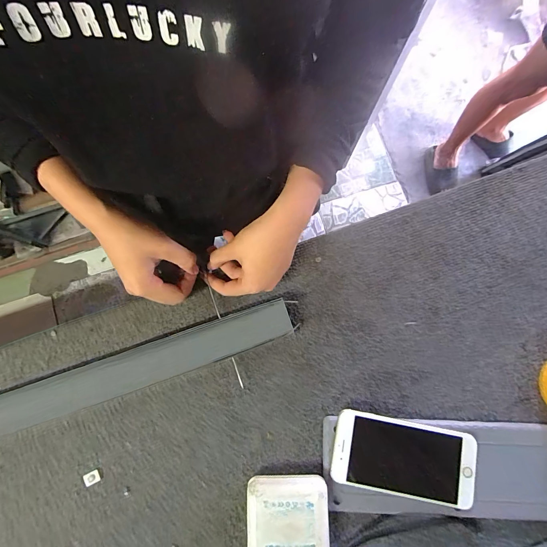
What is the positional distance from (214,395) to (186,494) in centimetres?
10.8

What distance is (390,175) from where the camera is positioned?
141.1cm

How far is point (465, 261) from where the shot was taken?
389 millimetres

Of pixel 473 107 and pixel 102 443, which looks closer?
pixel 102 443

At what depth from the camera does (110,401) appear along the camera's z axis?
14.30 inches

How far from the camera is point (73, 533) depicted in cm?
33.4

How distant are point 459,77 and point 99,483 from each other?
78.05 inches

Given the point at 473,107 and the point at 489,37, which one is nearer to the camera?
the point at 473,107

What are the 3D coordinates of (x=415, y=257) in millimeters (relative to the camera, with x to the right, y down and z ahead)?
(181, -20, 391)

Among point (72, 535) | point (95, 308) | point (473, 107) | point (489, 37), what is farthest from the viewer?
point (489, 37)

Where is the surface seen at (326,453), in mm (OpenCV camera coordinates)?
(61, 205, 348)

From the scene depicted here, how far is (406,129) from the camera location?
4.722ft

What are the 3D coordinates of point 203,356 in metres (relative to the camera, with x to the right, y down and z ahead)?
(-0.085, 0.101, 0.372)

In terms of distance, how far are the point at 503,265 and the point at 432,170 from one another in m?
1.18

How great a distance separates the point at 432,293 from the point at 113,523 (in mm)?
454

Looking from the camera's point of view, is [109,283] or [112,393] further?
[109,283]

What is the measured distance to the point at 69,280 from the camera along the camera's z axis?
4.315 feet

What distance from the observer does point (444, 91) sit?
1.45m

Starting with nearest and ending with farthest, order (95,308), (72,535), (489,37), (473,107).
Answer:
(72,535)
(473,107)
(95,308)
(489,37)

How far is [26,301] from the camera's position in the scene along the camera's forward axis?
1.27 metres

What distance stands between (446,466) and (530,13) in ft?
7.11

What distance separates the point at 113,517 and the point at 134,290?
253 millimetres

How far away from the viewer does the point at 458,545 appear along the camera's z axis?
0.34 metres
